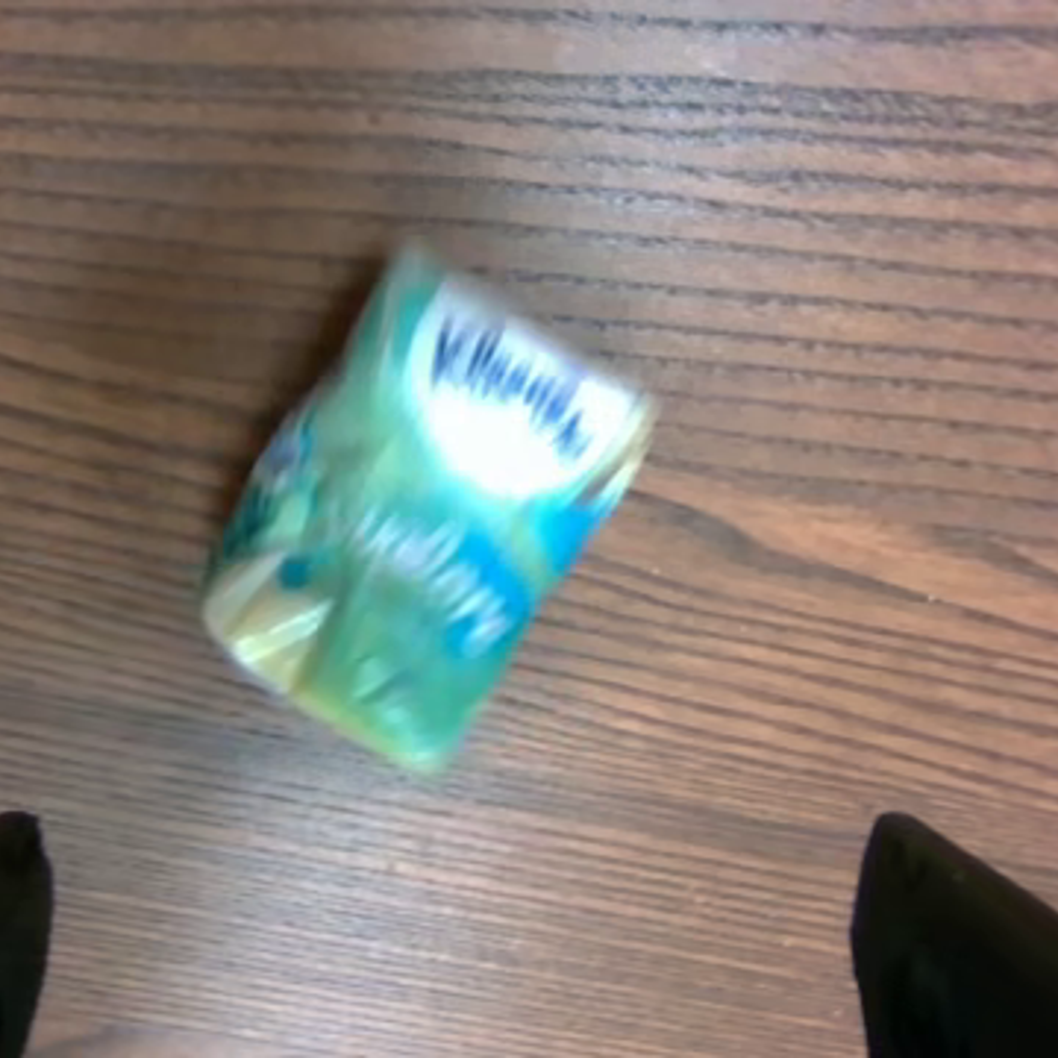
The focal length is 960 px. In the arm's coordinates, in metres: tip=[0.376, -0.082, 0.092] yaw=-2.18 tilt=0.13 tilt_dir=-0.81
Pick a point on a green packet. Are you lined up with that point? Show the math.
Green packet: pixel (448, 468)
Spot straight below the gripper: (399, 609)
Gap right in the picture ≈ 0.008 m
Gap up in the picture ≈ 0.024 m
Picture right, in the arm's axes = (cos(yaw), sin(yaw)) = (cos(-2.18), sin(-2.18)) = (-0.572, -0.820)
Picture up, in the arm's axes = (-sin(yaw), cos(yaw)) = (0.820, -0.572)
Move = gap right · picture right + gap up · picture up = 0.008 · (-0.572, -0.820) + 0.024 · (0.820, -0.572) = (0.015, -0.020) m
New position = tip + move = (0.376, -0.082) + (0.015, -0.020) = (0.391, -0.102) m
Length of the move = √(0.015² + (-0.020)²) = 0.025 m
Lined up (within 0.02 m)? 0.025 ≥ 0.02, so no
